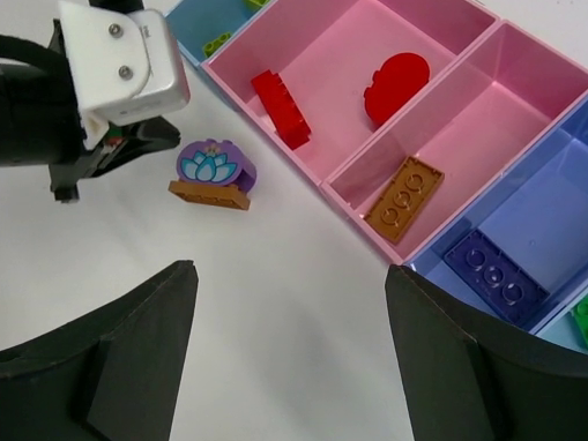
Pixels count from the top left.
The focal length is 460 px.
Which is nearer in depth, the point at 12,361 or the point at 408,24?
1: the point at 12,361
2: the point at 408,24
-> 1
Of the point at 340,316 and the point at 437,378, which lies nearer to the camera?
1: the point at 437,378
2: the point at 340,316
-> 1
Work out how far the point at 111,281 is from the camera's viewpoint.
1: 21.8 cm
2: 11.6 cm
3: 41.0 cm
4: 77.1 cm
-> 3
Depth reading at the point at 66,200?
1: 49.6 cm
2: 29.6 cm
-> 2
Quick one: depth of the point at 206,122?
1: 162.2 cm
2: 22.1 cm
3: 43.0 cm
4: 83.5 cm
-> 3
